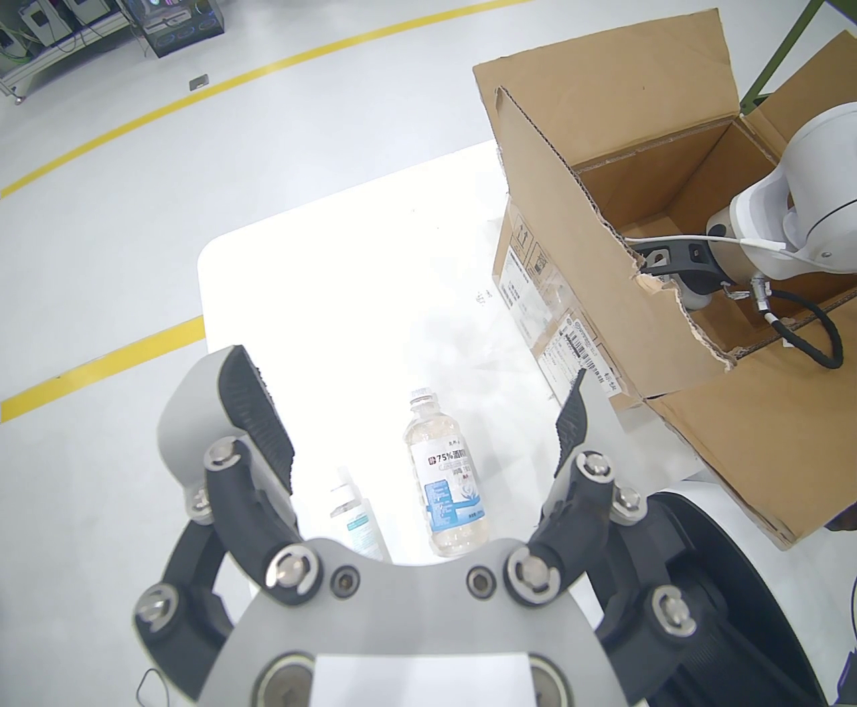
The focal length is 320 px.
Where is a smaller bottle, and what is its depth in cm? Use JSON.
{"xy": [355, 526], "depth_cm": 35.1}
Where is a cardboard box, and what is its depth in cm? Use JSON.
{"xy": [620, 131], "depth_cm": 32.0}
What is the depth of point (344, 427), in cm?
42.1
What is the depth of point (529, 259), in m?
0.327
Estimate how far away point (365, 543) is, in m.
0.346
